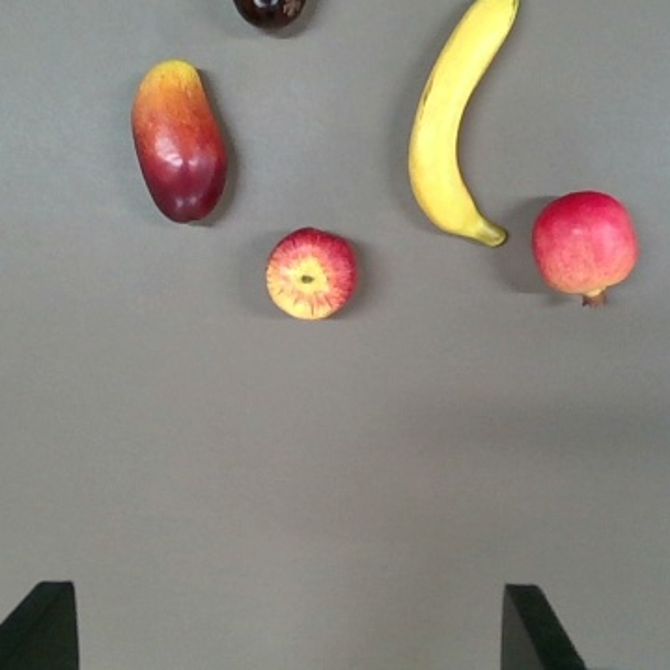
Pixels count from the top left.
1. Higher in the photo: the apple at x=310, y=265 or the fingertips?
The apple at x=310, y=265 is higher in the photo.
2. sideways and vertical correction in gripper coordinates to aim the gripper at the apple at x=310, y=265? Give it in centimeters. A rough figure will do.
It's 1 centimeter left and 9 centimeters up.
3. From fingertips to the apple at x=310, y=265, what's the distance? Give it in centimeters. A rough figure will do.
It's 40 centimeters.
